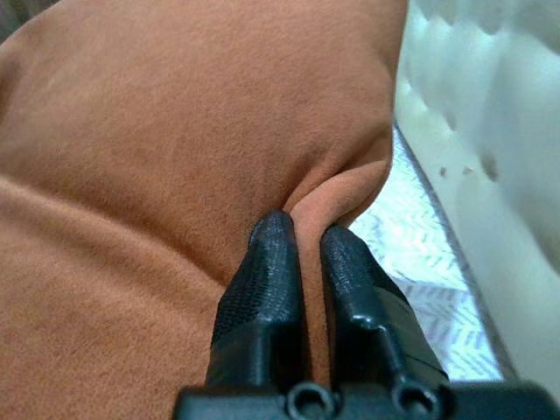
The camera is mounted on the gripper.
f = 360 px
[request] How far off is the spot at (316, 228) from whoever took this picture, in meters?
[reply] 0.088
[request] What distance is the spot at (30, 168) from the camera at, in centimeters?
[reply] 11.7
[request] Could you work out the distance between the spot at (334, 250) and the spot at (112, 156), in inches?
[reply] 2.9
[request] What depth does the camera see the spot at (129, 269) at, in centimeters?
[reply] 9.6
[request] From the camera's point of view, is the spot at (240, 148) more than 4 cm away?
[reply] Yes
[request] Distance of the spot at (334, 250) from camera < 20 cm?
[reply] Yes
